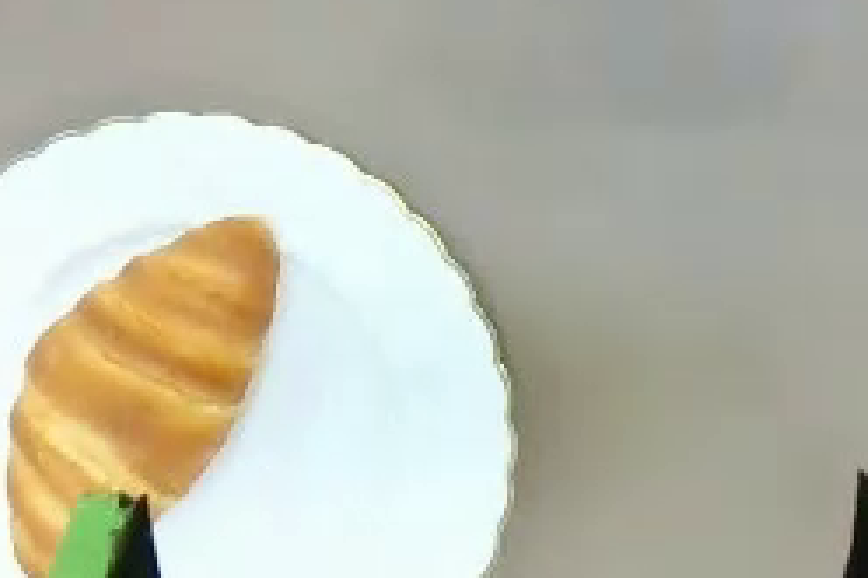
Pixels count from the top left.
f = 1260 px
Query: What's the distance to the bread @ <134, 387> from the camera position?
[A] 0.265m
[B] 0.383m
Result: [B]
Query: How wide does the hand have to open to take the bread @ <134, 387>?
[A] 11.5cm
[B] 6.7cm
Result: [B]
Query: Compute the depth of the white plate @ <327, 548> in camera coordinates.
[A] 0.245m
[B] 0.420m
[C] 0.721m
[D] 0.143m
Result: [B]
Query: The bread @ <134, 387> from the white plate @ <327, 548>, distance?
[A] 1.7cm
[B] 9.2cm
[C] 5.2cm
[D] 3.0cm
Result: [B]
